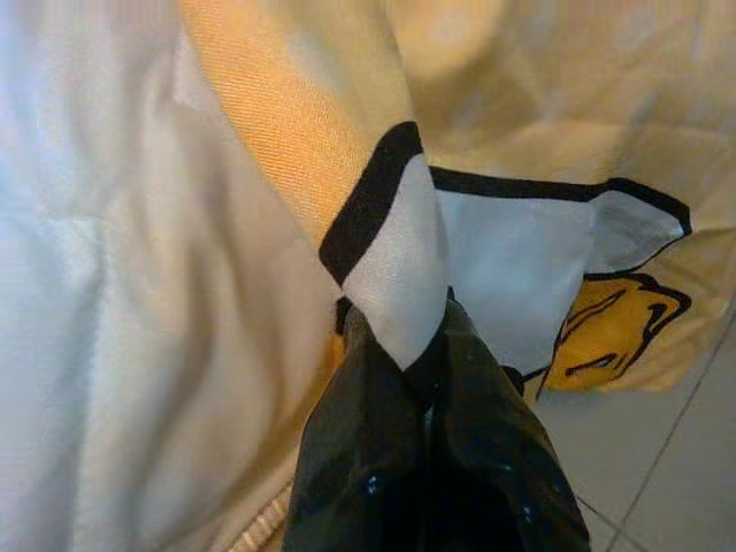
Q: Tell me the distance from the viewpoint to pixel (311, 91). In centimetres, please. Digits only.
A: 6.6
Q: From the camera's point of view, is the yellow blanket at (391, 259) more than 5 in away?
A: No.
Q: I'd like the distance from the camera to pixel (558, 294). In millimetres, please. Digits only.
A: 150
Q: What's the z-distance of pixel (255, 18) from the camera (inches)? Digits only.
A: 2.6
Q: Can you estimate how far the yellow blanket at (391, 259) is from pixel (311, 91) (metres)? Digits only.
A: 0.026
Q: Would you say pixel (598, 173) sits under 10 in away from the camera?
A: Yes.
